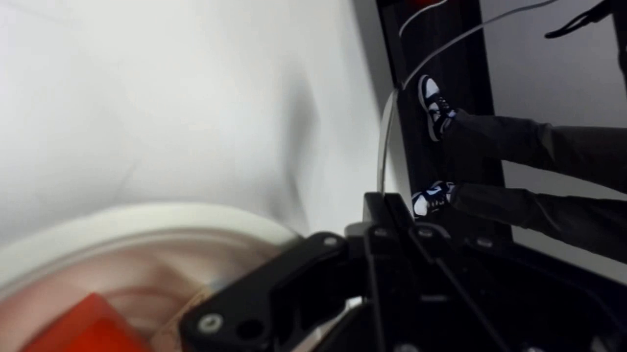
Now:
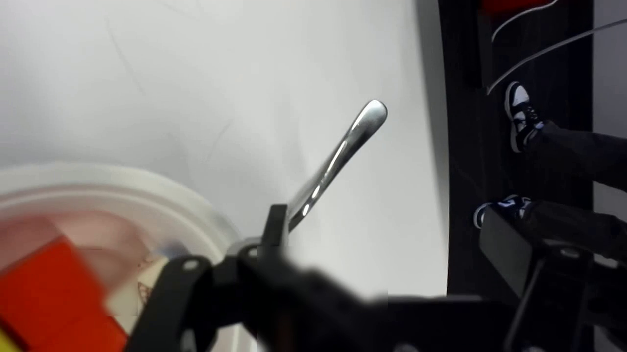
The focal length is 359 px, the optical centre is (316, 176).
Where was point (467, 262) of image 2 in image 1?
hidden
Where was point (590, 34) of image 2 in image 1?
[481, 28]
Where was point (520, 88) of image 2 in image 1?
[430, 80]
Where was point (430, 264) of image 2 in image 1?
hidden
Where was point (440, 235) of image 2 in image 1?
hidden
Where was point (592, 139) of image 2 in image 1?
[498, 122]
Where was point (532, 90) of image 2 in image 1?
[440, 82]
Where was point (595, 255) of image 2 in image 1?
[513, 227]
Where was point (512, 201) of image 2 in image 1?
[438, 187]
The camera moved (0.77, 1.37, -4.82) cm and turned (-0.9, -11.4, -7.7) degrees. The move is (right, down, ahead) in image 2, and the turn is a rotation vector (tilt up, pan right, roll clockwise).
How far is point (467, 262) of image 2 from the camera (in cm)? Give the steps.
In image 1: hidden, so can't triangulate
Depth by eye ≈ 147.8 cm
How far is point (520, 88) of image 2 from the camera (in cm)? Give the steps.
In image 1: (430, 80)
Lens distortion: small
Corrected for the turn = (430, 80) rotated by (0.9, 11.4, 7.7) degrees = (530, 87)
Shift in x = 530 - 520 = 10 px
Pixels from centre = 530 - 316 = 214 px
Depth = (focal length · move right - pixels from centre · move ahead) / shift = (359 · 0.77 - 214 · (-4.82)) / 10 = (276.43 - (-1031.48)) / 10 = 1307.91 / 10 = 130.8 cm
